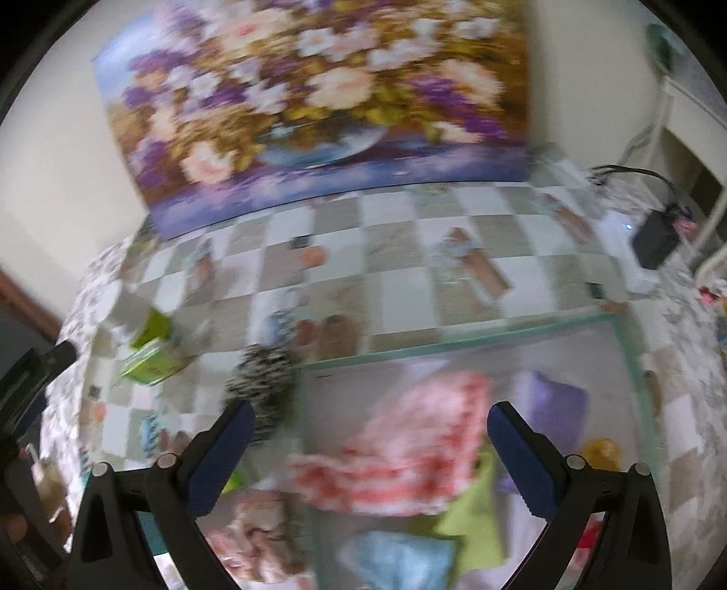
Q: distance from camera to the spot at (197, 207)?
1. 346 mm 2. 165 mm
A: 1
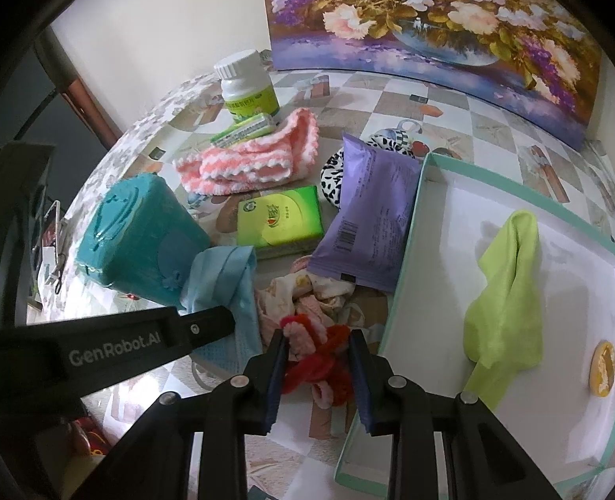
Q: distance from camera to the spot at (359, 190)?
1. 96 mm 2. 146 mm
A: 2
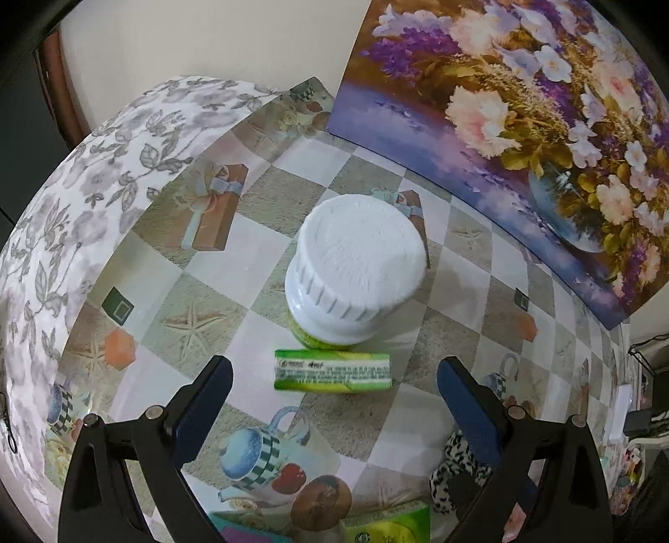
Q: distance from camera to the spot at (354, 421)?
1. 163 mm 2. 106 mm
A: 1
